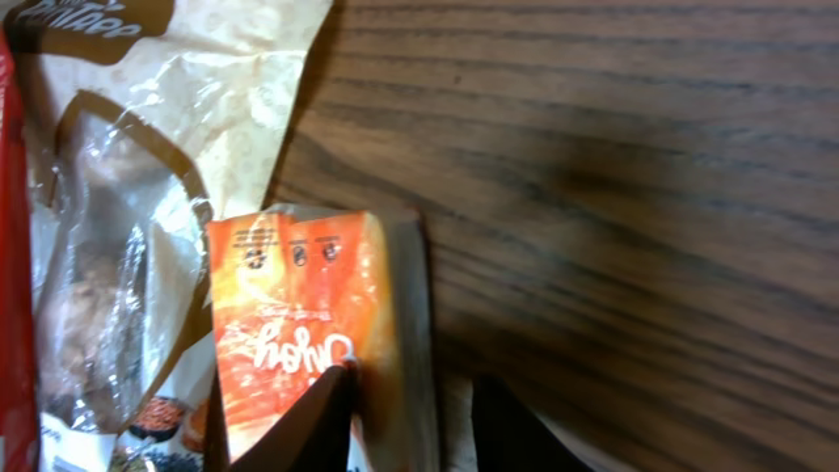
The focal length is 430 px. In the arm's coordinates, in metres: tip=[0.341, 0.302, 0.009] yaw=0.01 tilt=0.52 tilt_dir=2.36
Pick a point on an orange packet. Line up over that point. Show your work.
Orange packet: pixel (321, 300)
Spot straight below the gripper: (414, 390)
Error right in the image ≈ -0.021 m
Error up in the image ≈ 0.020 m
Image right, in the arm's axes = (cos(yaw), sin(yaw)) = (cos(0.01), sin(0.01)) = (1.000, 0.010)
Image up, in the arm's axes = (-sin(yaw), cos(yaw)) = (-0.010, 1.000)
Move = error right × image right + error up × image up = -0.021 × (1.000, 0.010) + 0.020 × (-0.010, 1.000) = (-0.021, 0.020) m
New position = tip + move = (0.341, 0.302) + (-0.021, 0.020) = (0.320, 0.322) m
Length of the move = √((-0.021)² + 0.020²) = 0.029 m
Lined up already (within 0.02 m)? 0.029 ≥ 0.02, so no
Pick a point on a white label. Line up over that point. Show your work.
White label: pixel (76, 451)
Spot straight below the gripper: (414, 390)
Error right in the image ≈ -0.101 m
Error up in the image ≈ -0.031 m
Image right, in the arm's axes = (cos(yaw), sin(yaw)) = (cos(0.01), sin(0.01)) = (1.000, 0.010)
Image up, in the arm's axes = (-sin(yaw), cos(yaw)) = (-0.010, 1.000)
Move = error right × image right + error up × image up = -0.101 × (1.000, 0.010) + (-0.031) × (-0.010, 1.000) = (-0.101, -0.032) m
New position = tip + move = (0.341, 0.302) + (-0.101, -0.032) = (0.240, 0.270) m
Length of the move = √((-0.101)² + (-0.032)²) = 0.106 m
Lined up already (within 0.02 m)? 0.106 ≥ 0.02, so no
